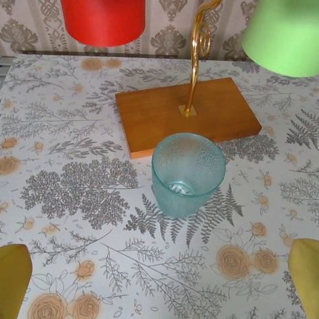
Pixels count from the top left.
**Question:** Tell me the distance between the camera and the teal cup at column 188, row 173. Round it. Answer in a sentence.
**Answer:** Judging by eye, the teal cup at column 188, row 173 is 34 cm from the camera.

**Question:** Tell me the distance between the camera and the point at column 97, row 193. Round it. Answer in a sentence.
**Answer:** Judging by eye, the point at column 97, row 193 is 35 cm from the camera.

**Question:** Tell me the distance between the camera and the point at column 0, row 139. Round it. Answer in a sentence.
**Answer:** Judging by eye, the point at column 0, row 139 is 38 cm from the camera.

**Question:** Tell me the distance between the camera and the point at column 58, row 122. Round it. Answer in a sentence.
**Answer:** Judging by eye, the point at column 58, row 122 is 41 cm from the camera.

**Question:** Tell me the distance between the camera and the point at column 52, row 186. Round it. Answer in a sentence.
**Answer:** Judging by eye, the point at column 52, row 186 is 35 cm from the camera.

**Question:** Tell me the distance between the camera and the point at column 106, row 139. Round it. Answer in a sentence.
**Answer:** Judging by eye, the point at column 106, row 139 is 40 cm from the camera.

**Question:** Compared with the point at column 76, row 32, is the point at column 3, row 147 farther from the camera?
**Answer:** Yes.

